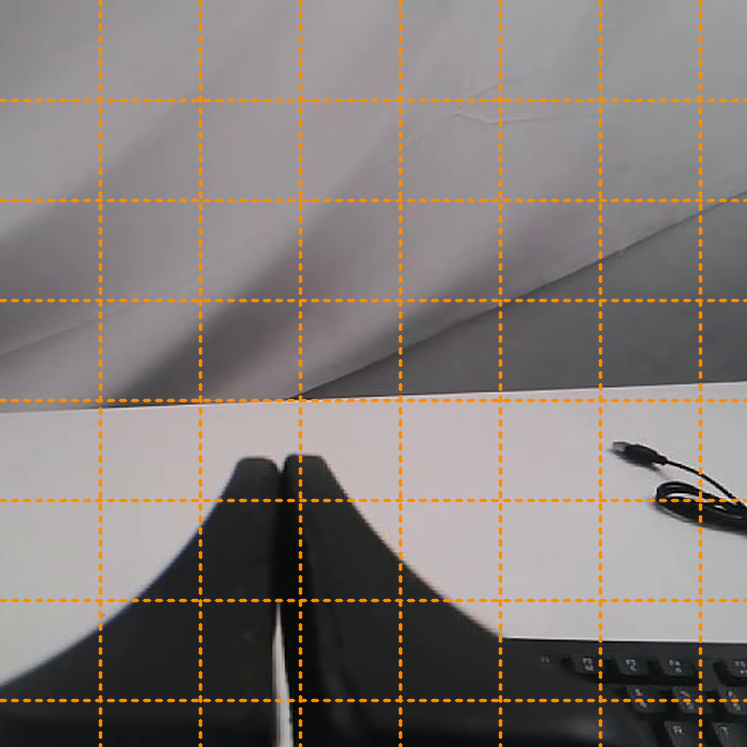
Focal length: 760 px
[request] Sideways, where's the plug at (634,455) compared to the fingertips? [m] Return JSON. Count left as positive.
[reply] {"left_m": -0.201}
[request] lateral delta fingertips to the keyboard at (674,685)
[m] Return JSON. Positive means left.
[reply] {"left_m": -0.133}
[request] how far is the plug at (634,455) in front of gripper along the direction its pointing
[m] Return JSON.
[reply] {"answer_m": 0.283}
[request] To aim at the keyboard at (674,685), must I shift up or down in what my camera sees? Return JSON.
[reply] {"answer": "down"}
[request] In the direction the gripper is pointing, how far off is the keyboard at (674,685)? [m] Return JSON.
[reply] {"answer_m": 0.102}
